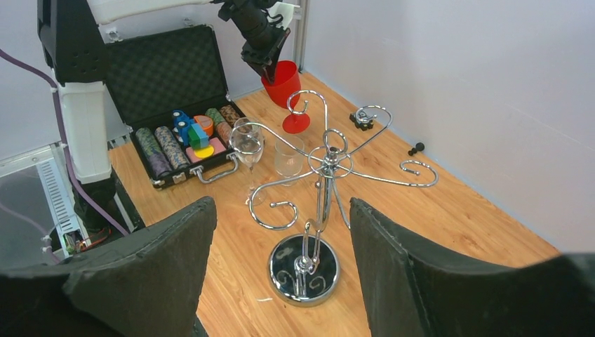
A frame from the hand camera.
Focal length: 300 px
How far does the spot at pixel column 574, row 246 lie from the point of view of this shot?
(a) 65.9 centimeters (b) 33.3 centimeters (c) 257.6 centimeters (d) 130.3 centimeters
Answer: a
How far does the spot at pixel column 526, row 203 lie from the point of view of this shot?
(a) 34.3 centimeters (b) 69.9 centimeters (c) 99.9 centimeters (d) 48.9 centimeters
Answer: b
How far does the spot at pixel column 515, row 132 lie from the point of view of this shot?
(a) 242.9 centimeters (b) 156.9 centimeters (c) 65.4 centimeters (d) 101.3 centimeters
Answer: c
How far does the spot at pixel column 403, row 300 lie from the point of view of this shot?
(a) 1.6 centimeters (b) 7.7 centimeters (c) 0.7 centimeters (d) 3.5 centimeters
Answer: b
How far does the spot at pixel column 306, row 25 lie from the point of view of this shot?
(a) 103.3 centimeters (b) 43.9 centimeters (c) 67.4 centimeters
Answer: a
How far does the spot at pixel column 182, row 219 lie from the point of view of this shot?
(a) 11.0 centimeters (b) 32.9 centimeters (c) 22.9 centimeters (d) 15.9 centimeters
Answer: a
